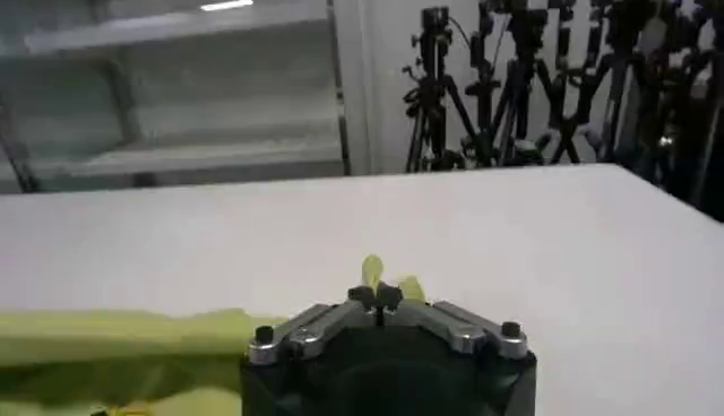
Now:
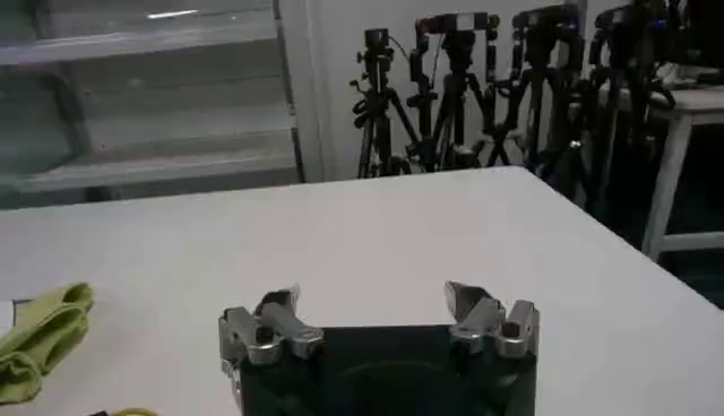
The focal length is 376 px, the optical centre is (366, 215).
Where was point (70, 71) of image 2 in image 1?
[125, 57]
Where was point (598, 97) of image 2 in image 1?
[692, 87]
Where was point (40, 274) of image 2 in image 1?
[61, 266]
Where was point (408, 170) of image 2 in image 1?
[463, 165]
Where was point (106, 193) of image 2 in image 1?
[154, 180]
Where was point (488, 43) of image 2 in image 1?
[561, 25]
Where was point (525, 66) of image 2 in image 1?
[605, 50]
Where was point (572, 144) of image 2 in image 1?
[662, 141]
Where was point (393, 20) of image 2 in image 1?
[451, 3]
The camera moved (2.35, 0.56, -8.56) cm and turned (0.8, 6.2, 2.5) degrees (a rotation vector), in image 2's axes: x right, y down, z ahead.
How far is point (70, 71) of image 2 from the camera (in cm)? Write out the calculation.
Same point in image 1: (125, 57)
Lens distortion: small
Corrected for the turn = (125, 57) rotated by (-0.8, -6.2, -2.5) degrees = (57, 63)
Shift in x = 57 - 70 = -13 px
Pixels from centre = 57 - 366 = -309 px
Depth = (focal length * move right - pixels from centre * move ahead) / shift = (376 * 2.35 - (-309) * (-8.56)) / (-13) = (883.6 - 2645.04) / (-13) = -1761.44 / (-13) = 135.5 cm
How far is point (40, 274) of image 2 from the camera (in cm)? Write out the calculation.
Same point in image 1: (61, 266)
Lens distortion: small
Corrected for the turn = (61, 266) rotated by (-0.8, -6.2, -2.5) degrees = (-11, 293)
Shift in x = -11 - 40 = -51 px
Pixels from centre = -11 - 366 = -377 px
Depth = (focal length * move right - pixels from centre * move ahead) / shift = (376 * 2.35 - (-377) * (-8.56)) / (-51) = (883.6 - 3227.12) / (-51) = -2343.52 / (-51) = 46.0 cm
